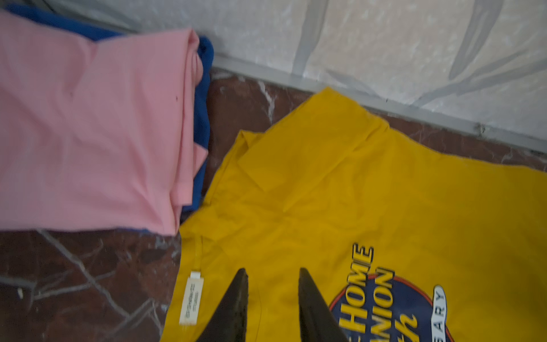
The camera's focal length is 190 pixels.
Which is the more faraway one, the back wall rail at (x=385, y=103) or the folded pink t-shirt at (x=88, y=133)?
(A) the folded pink t-shirt (B) the back wall rail
Answer: B
What's the distance from my viewpoint to the surface at (x=324, y=185)?
(A) 24.7 cm (B) 13.6 cm
Answer: A
What is the direct line distance between the surface at (x=438, y=286) and the neck label at (x=192, y=298)?
(A) 15.6 cm (B) 28.7 cm (C) 53.0 cm (D) 97.8 cm
Answer: B
Say the depth of the neck label at (x=192, y=298).
(A) 9.9 cm (B) 20.1 cm (C) 4.9 cm
Answer: B
What's the distance from my viewpoint to the surface at (x=126, y=185)?
(A) 34.0 cm (B) 18.7 cm
Answer: B
Which one's further back, the surface at (x=276, y=293) or the surface at (x=106, y=186)?
(A) the surface at (x=106, y=186) (B) the surface at (x=276, y=293)
Answer: B
Looking at this photo, what's the depth of the surface at (x=193, y=39)?
(A) 44.1 cm (B) 21.7 cm (C) 15.2 cm (D) 30.9 cm
Answer: B
